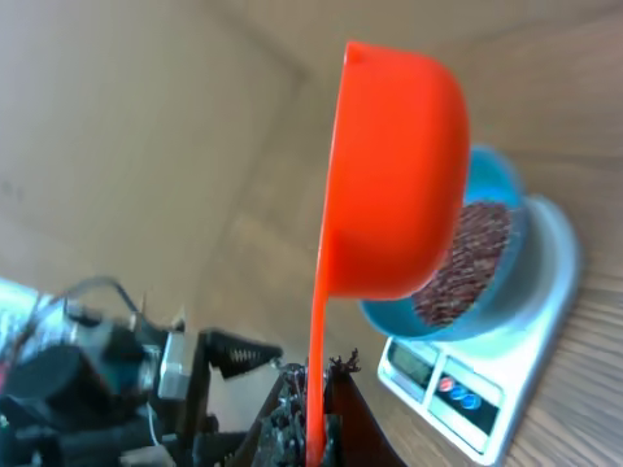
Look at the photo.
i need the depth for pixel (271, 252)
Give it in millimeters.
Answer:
817mm
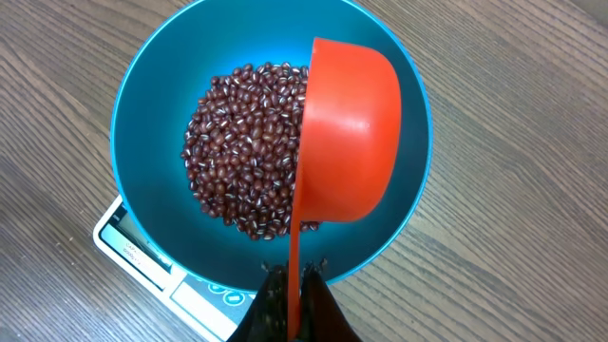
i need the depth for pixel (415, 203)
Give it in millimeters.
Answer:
153mm
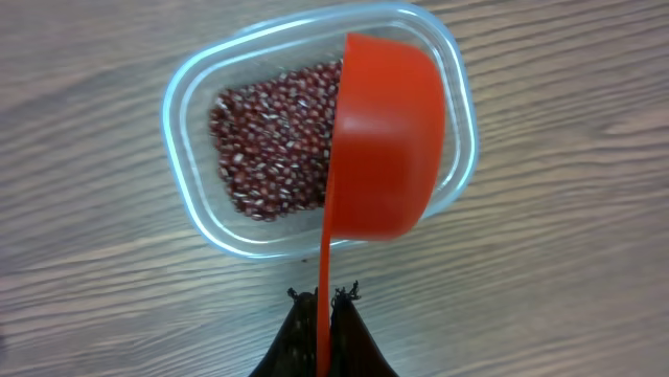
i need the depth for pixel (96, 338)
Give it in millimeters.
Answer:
247mm
